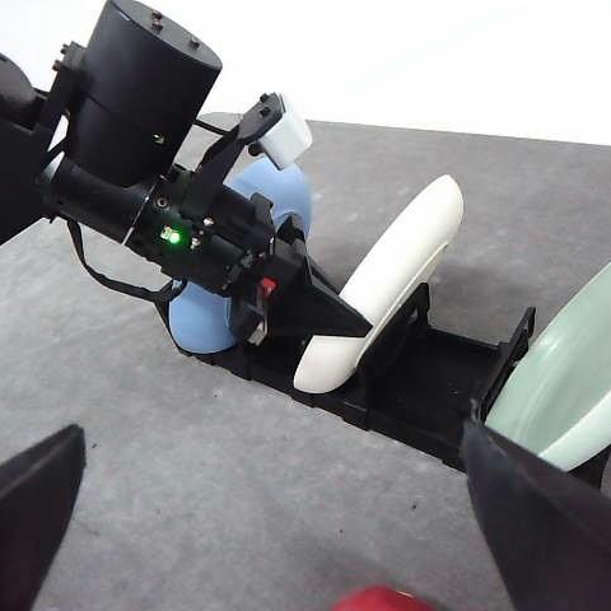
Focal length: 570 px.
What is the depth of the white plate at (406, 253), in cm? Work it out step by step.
Actual size ≈ 17.8 cm
Opposite edges: (300, 389), (458, 188)
Size in the image = sqrt((458 - 300)^2 + (389 - 188)^2) = 256 px
Distance from the camera = focal length * actual size / size in the image = 570 * 17.8 / 256 = 39.6 cm
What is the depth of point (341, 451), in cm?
47.2
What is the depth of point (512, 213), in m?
0.646
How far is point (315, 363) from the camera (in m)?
0.399
